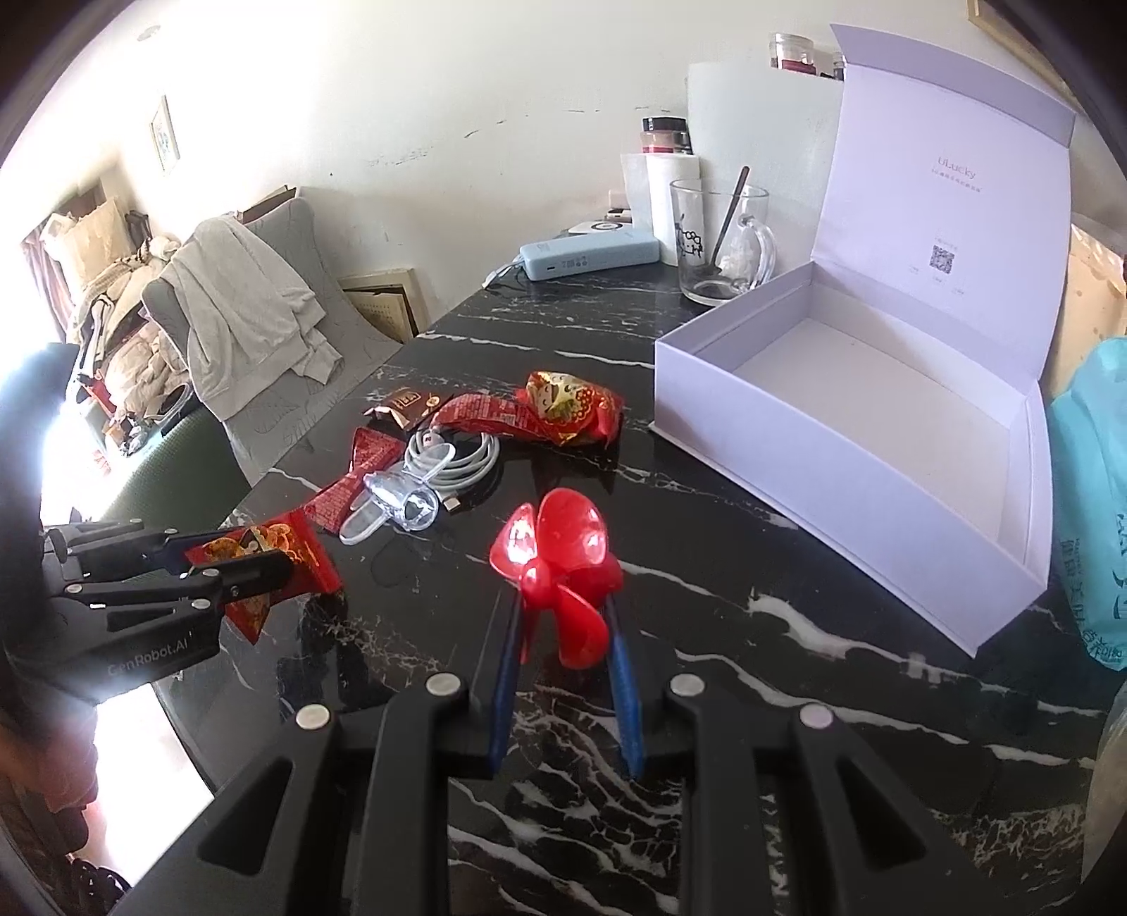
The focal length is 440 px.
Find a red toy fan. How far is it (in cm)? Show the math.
Pixel: (553, 554)
Edges: (538, 513), (588, 666)
Size in the image = √((588 - 538)² + (666 - 513)²) = 161 px
True size ≈ 4.5 cm
Distance from the camera = focal length × true size / size in the image = 440 × 4.5 / 161 = 12.3 cm
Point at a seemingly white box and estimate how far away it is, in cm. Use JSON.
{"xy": [866, 392], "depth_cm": 24.7}
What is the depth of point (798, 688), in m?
0.14
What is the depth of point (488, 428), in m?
0.25
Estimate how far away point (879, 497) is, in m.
0.14
